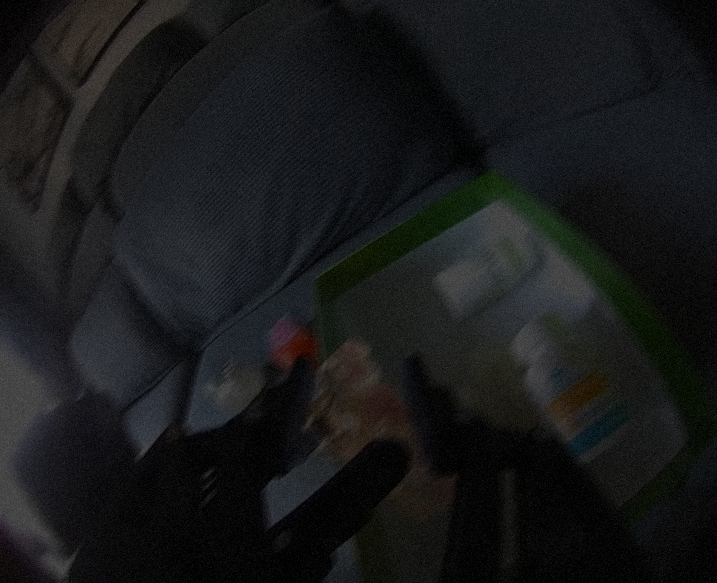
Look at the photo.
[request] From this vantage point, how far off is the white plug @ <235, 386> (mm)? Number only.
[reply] 313
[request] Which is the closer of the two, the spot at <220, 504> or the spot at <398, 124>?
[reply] spot at <220, 504>
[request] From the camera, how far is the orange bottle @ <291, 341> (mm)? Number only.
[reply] 296
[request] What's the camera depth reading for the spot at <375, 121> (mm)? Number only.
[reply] 315
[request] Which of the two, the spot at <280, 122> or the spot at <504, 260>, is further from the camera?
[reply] spot at <280, 122>
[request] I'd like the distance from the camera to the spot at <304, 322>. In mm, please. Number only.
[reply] 333
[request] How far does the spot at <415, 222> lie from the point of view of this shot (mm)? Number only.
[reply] 239
